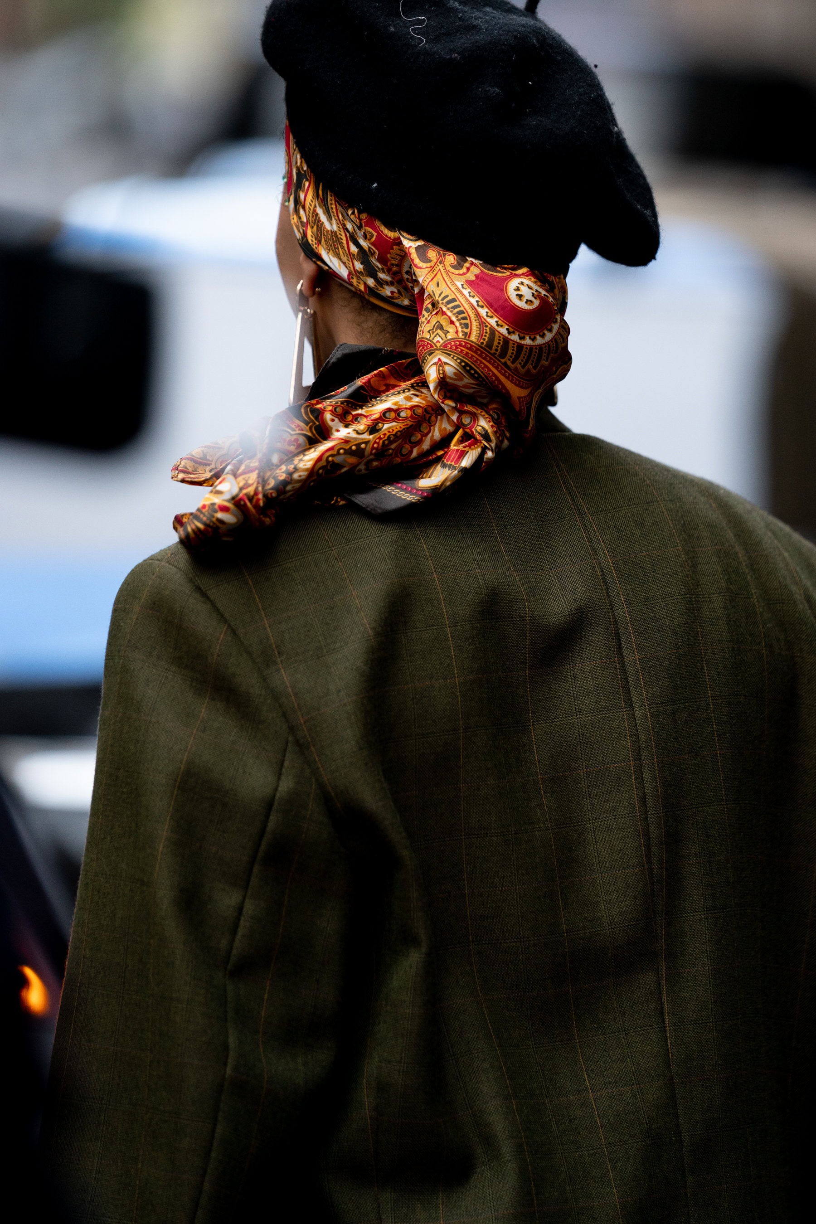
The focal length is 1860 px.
Question: Say the depth of the paisley printed scarf at <400, 399>. Roughly is fine. Don't use digits.
Answer: Forty-two inches

Question: The silver dangle earring at <298, 347> — real length? Roughly is fine. Don't use digits.
Answer: Three inches

